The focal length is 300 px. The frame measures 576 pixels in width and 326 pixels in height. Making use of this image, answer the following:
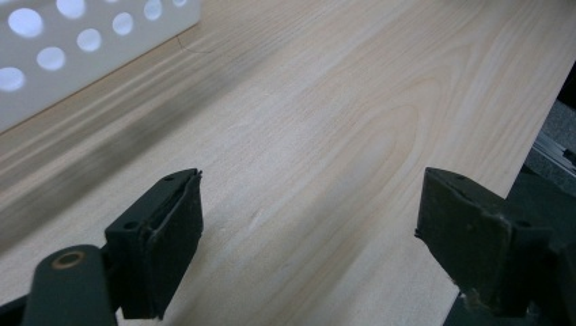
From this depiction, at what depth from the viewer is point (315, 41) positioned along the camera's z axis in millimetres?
170

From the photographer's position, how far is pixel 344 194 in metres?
0.13

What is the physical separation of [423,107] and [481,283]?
115 millimetres

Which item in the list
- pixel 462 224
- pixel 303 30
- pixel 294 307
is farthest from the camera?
pixel 303 30

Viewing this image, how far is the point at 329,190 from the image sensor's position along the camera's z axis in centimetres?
13.0

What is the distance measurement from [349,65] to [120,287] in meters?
0.15

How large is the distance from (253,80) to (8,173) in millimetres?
106

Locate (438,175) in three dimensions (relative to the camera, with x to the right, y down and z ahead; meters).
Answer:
(0.043, 0.004, 0.085)

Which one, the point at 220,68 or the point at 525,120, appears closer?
the point at 220,68

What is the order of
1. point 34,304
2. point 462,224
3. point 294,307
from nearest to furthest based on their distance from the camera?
1. point 34,304
2. point 462,224
3. point 294,307

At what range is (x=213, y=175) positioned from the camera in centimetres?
12.3

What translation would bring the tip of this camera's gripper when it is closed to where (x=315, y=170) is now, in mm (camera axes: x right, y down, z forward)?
(3, -4, 20)

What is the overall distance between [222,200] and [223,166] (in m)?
0.01

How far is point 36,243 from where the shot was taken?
0.330 ft

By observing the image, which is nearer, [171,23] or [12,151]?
[12,151]

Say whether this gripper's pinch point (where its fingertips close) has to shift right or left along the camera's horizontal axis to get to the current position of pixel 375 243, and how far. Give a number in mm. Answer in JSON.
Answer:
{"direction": "right", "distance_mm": 27}

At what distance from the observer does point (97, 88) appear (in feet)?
0.43

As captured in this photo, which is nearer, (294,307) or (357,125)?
(294,307)

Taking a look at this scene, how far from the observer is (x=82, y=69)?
12.0cm

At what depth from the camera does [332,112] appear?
0.491ft

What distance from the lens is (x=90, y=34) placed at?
113 millimetres

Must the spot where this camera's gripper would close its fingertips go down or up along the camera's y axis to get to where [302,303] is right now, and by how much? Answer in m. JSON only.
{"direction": "down", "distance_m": 0.044}

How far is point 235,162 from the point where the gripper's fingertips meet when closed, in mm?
36

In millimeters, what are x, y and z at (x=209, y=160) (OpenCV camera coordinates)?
(-33, -1, 126)

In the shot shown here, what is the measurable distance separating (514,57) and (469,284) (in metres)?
0.20

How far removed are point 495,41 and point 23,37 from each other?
258 millimetres

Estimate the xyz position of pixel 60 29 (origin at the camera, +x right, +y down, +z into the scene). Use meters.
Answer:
(-0.080, -0.047, 0.103)
